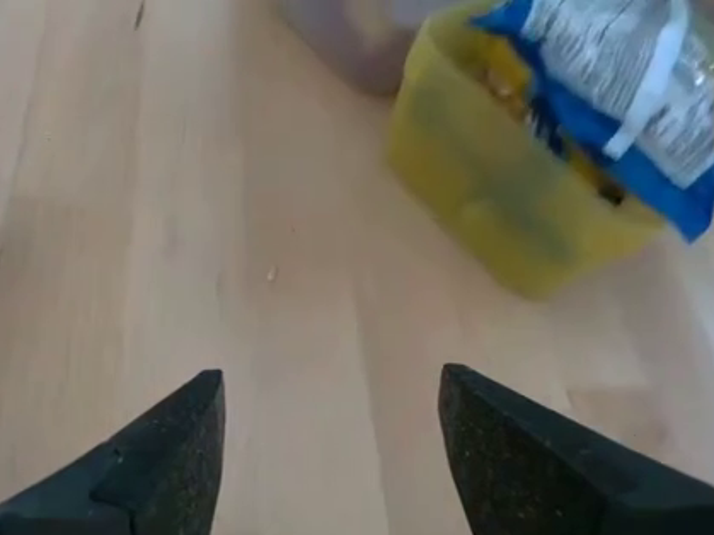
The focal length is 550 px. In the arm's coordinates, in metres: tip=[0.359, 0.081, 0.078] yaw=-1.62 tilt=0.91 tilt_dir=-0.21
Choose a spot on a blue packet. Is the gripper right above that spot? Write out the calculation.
Blue packet: pixel (663, 164)
Spot straight below the gripper: (250, 497)
Gap right in the image: about 0.140 m
Gap up in the image: about 0.111 m
Image right, in the arm's axes = (cos(yaw), sin(yaw)) = (cos(-1.62), sin(-1.62)) = (-0.049, -0.999)
Image up, in the arm's axes = (-sin(yaw), cos(yaw)) = (0.999, -0.049)
Move = gap right * image right + gap up * image up = 0.140 * (-0.049, -0.999) + 0.111 * (0.999, -0.049) = (0.104, -0.145) m
Target = tip + move = (0.359, 0.081) + (0.104, -0.145) = (0.463, -0.064) m
Length of the move = sqrt(0.104^2 + (-0.145)^2) = 0.178 m
Lined up (within 0.02 m)? 0.178 >= 0.02, so no
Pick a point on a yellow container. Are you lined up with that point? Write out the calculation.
Yellow container: pixel (530, 218)
Spot straight below the gripper: (250, 497)
Gap right in the image: about 0.110 m
Gap up in the image: about 0.111 m
Image right, in the arm's axes = (cos(yaw), sin(yaw)) = (cos(-1.62), sin(-1.62)) = (-0.049, -0.999)
Image up, in the arm's axes = (-sin(yaw), cos(yaw)) = (0.999, -0.049)
Move = gap right * image right + gap up * image up = 0.110 * (-0.049, -0.999) + 0.111 * (0.999, -0.049) = (0.105, -0.115) m
Target = tip + move = (0.359, 0.081) + (0.105, -0.115) = (0.464, -0.034) m
Length of the move = sqrt(0.105^2 + (-0.115)^2) = 0.156 m
Lined up (within 0.02 m)? 0.156 >= 0.02, so no
